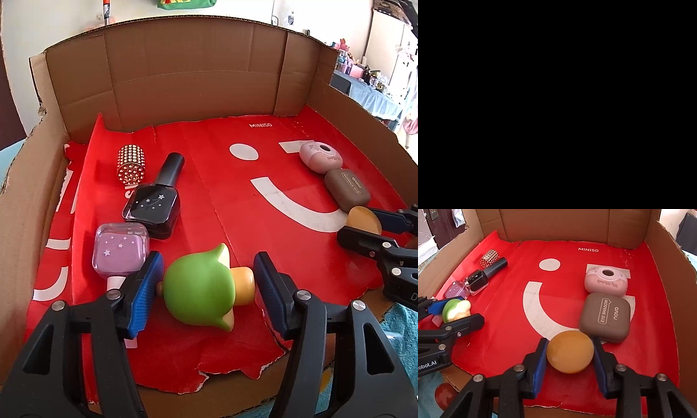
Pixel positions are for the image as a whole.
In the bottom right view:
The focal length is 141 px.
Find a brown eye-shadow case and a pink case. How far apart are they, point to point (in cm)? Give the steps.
Brown eye-shadow case: pixel (604, 317), depth ≈ 12.4 cm
Pink case: pixel (605, 282), depth ≈ 14.4 cm
Gap in the image plane ≈ 3.6 cm
Depth gap = 14.4 − 12.4 = 2.0 cm
Total distance = √(gap in the image plane² + depth gap²) = √(3.6² + 2.0²) = 4.1 cm
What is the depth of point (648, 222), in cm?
17.5
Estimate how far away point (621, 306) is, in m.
0.131
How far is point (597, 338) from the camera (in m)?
0.116
